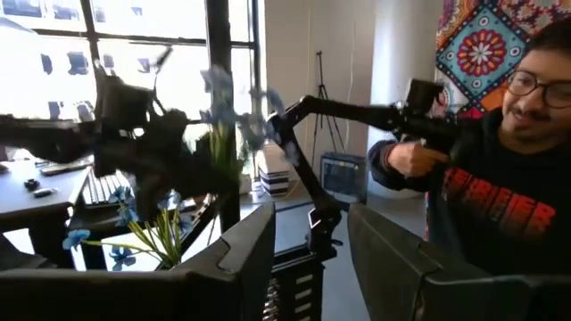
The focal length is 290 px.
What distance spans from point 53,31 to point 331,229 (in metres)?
3.103

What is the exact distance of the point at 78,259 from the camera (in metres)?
0.823

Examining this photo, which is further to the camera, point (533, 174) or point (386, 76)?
point (386, 76)

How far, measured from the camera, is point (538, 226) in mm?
531

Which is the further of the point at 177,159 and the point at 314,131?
the point at 314,131

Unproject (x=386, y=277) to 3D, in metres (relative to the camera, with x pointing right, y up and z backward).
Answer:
(0.025, -0.029, -0.074)

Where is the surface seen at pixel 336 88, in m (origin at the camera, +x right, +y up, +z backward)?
(0.585, 0.916, -3.503)

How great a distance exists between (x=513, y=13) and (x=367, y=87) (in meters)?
2.168

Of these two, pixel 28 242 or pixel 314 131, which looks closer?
pixel 28 242

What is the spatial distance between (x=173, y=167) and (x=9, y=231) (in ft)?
2.219

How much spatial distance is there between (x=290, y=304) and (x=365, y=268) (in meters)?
0.714

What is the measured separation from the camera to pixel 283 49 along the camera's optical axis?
10.793ft

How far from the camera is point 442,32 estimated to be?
1.613 meters

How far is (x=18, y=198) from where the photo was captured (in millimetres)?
783

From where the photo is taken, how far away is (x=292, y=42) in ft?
10.797

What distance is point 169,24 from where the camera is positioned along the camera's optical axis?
9.681ft

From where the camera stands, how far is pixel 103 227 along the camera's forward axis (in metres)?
0.799
